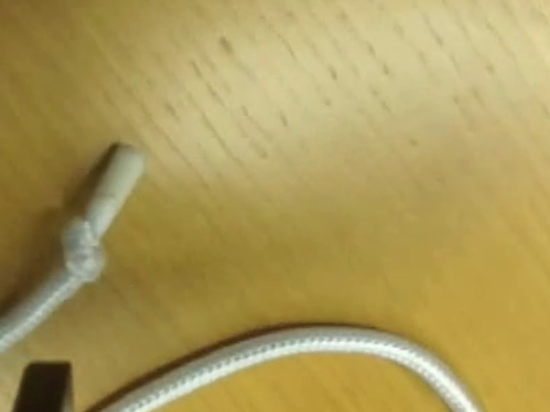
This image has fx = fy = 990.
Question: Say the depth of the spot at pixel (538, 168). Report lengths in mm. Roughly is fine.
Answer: 253 millimeters.

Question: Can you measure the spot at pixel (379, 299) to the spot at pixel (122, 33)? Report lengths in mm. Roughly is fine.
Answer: 90 millimeters.

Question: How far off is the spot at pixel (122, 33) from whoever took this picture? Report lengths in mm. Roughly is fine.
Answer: 218 millimeters.

